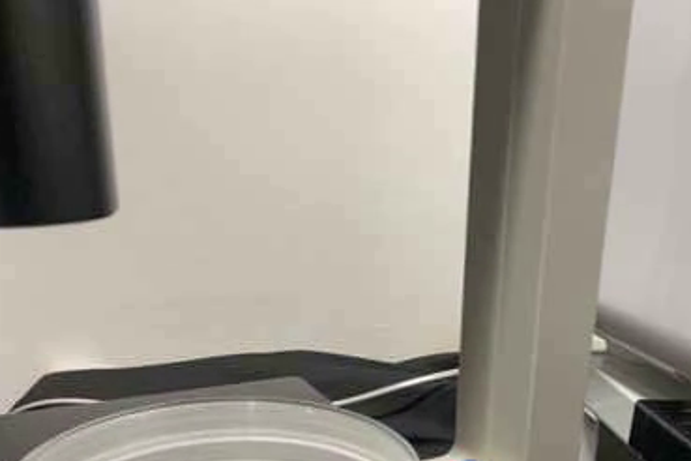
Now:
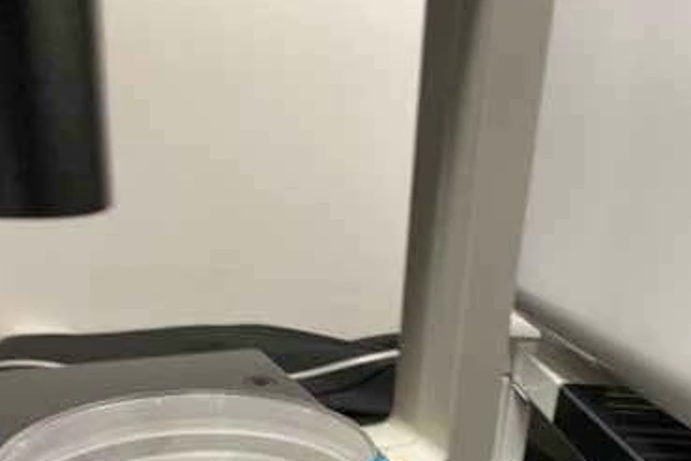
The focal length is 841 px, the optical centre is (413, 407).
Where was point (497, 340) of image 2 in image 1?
[578, 354]
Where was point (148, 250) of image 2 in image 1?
[185, 278]
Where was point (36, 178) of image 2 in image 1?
[21, 184]
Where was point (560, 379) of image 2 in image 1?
[635, 394]
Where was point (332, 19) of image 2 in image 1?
[365, 28]
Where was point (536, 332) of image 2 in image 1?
[602, 344]
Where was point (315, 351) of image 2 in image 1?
[359, 376]
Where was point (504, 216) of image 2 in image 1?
[583, 207]
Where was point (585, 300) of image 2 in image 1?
[664, 306]
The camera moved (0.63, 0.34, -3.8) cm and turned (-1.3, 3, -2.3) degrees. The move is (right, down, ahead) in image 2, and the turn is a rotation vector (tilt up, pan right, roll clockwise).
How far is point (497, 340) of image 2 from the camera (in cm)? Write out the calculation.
Same point in image 1: (578, 354)
Lens distortion: small
Without the rotation = (578, 354) rotated by (1.3, -3, 2.3) degrees = (535, 341)
Shift in x = 535 − 497 = 38 px
Pixels from centre = 535 − 413 = 122 px
Depth = (focal length × move right − pixels from centre × move ahead) ÷ shift = (841 × 0.63 − 122 × (-3.8)) ÷ 38 = (529.83 − (-463.6)) ÷ 38 = 993.43 ÷ 38 = 26.1 cm
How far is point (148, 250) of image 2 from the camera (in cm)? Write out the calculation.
Same point in image 1: (185, 278)
Lens distortion: small
Without the rotation = (185, 278) rotated by (1.3, -3, 2.3) degrees = (142, 246)
Shift in x = 142 − 148 = -6 px, too small to triangulate
Depth ≈ 69.9 cm
